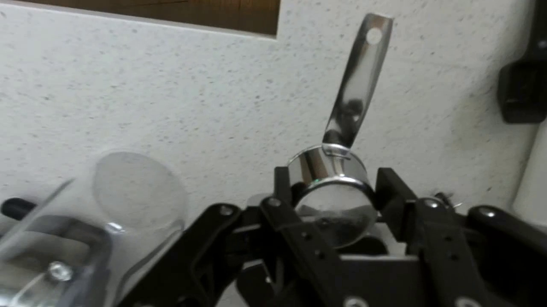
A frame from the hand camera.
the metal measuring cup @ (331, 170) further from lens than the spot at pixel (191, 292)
Yes

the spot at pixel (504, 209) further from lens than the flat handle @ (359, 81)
Yes

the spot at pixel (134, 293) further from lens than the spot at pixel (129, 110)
No

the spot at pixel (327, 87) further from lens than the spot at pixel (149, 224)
No

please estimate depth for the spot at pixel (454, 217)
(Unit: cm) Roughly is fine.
12

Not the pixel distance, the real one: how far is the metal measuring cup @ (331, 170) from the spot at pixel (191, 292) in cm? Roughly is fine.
9

